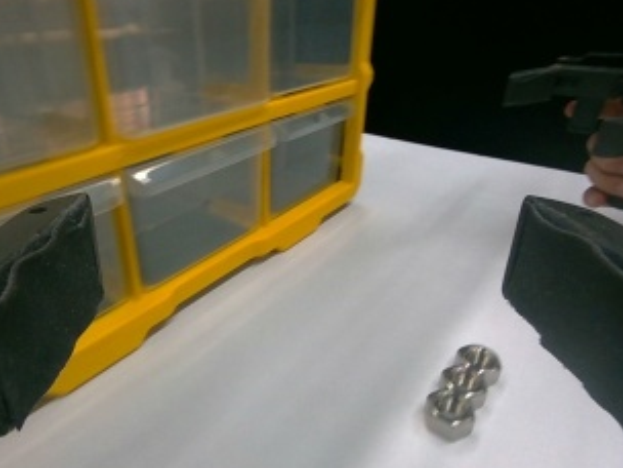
In this image, the depth of the steel nut at 449,417 is roughly 0.211 meters.
Width-wise, the steel nut at 449,417 comes in at 0.022 meters.
